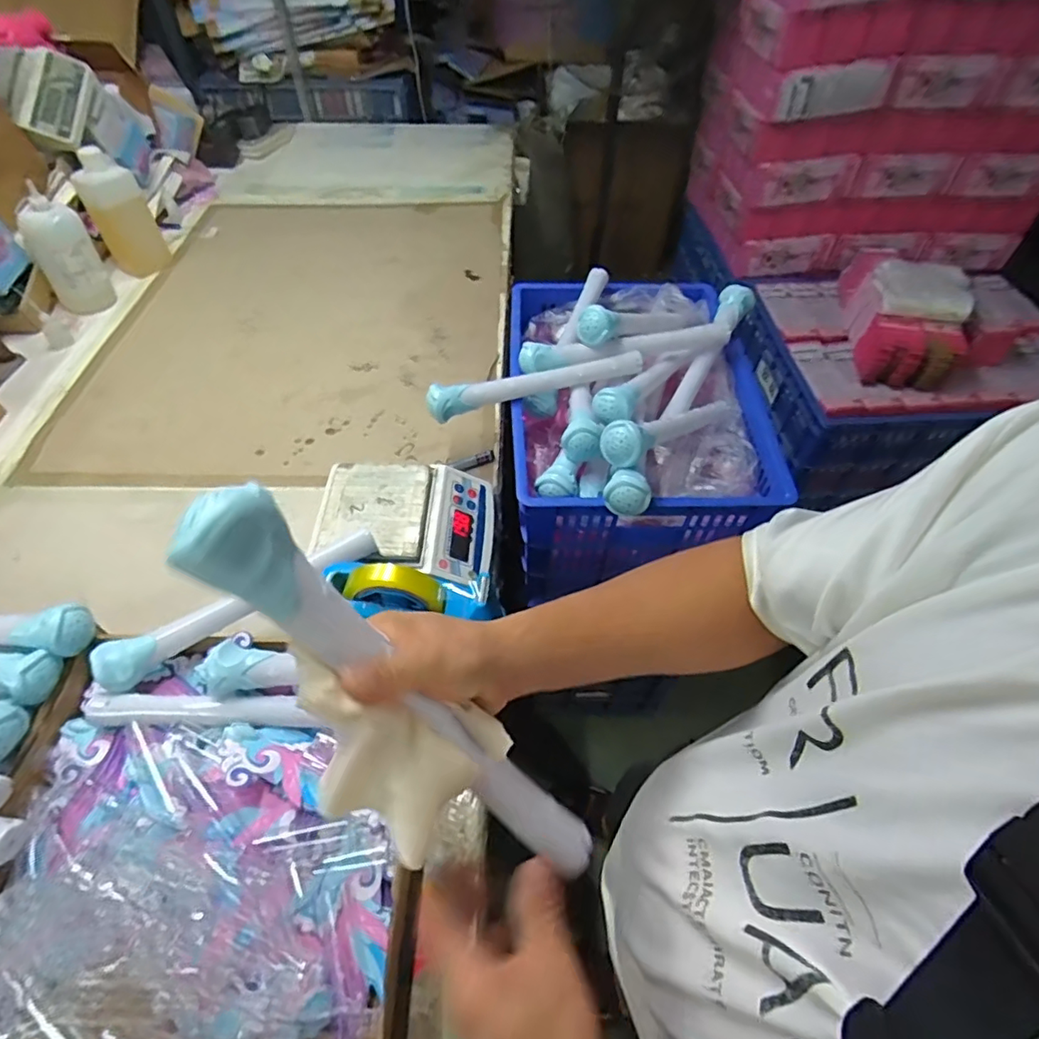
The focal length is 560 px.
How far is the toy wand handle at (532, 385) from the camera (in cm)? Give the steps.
Opposite edges: (426, 406), (640, 369)
Physical span ~ 31.0 cm
Span in pixels = sqrt((640 - 426)**2 + (406 - 369)**2) = 217 px
Distance from the camera = focal length * physical span / span in pixels = 560 * 31.0 / 217 = 80.0 cm
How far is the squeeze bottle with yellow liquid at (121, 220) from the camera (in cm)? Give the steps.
Opposite edges: (83, 146), (155, 274)
Physical span ~ 29.0 cm
Span in pixels = sqrt((155 - 83)**2 + (274 - 146)**2) = 147 px
Distance from the camera = focal length * physical span / span in pixels = 560 * 29.0 / 147 = 110.5 cm
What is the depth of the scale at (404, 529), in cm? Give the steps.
Opposite edges: (321, 498), (494, 535)
Physical span ~ 23.2 cm
Span in pixels = sqrt((494 - 321)**2 + (535 - 498)**2) = 177 px
Distance from the camera = focal length * physical span / span in pixels = 560 * 23.2 / 177 = 73.4 cm
